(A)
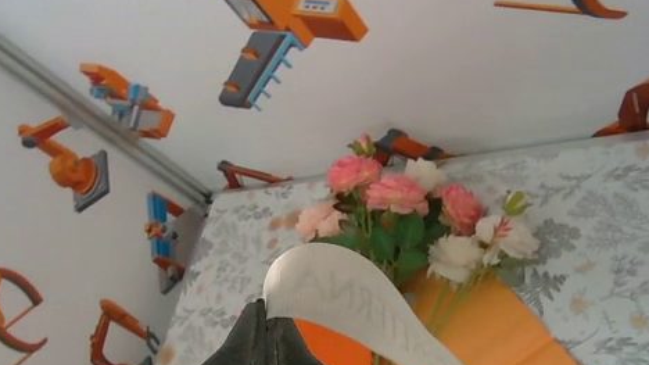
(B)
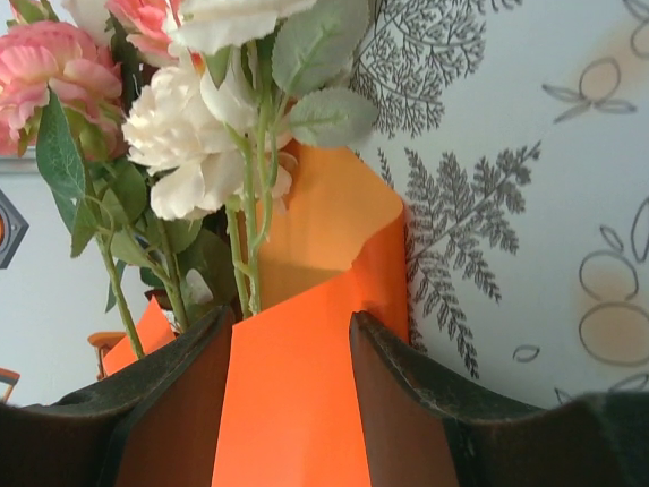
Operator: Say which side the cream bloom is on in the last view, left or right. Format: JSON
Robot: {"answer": "left"}
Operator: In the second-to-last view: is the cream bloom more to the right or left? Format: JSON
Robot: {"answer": "right"}
